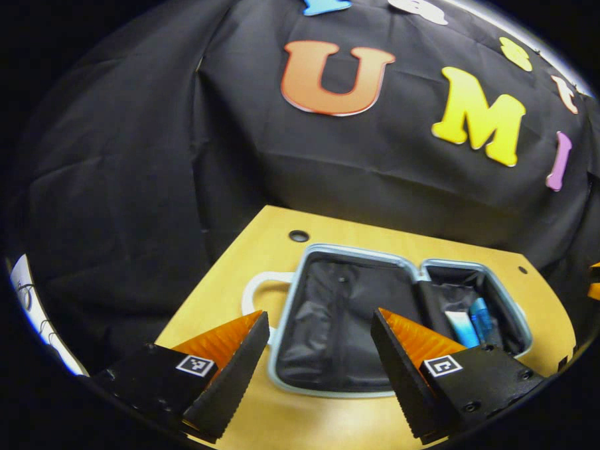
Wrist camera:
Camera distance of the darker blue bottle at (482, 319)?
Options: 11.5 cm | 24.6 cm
24.6 cm
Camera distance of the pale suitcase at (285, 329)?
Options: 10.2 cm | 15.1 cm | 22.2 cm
22.2 cm
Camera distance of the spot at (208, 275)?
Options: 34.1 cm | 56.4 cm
34.1 cm
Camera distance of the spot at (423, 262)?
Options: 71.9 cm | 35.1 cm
35.1 cm
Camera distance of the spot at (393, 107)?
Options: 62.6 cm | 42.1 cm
42.1 cm
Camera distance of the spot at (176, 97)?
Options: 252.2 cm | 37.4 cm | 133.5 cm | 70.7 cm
37.4 cm
